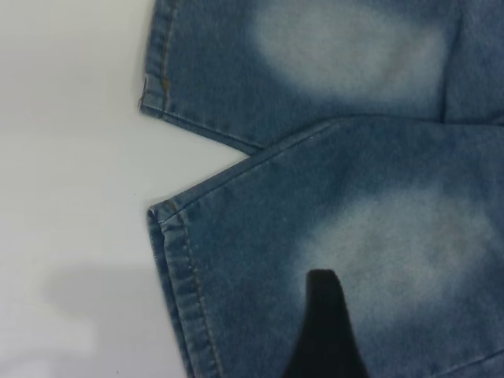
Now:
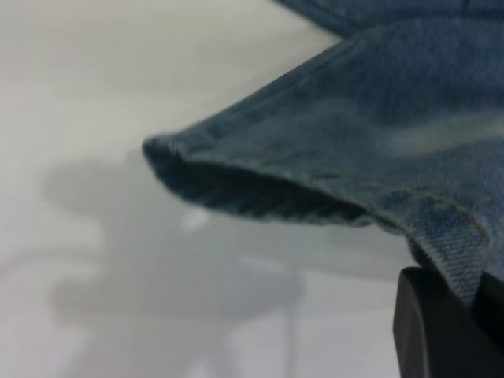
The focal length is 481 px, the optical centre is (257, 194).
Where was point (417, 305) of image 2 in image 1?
on the gripper
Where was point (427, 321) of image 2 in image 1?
on the gripper
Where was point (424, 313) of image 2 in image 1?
on the gripper
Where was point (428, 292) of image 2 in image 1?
on the gripper
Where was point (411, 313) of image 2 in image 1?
on the gripper
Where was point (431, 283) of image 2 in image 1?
on the gripper
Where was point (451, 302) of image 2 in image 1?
on the gripper
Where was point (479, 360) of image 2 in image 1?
on the gripper
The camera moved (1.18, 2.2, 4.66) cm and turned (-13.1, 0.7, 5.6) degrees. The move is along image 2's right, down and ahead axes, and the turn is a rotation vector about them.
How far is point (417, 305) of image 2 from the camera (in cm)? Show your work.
In image 1: it moves with the camera, so can't triangulate
Depth by eye ≈ 10.6 cm
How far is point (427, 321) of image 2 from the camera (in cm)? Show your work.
In image 1: it moves with the camera, so can't triangulate
Depth by eye ≈ 9.9 cm
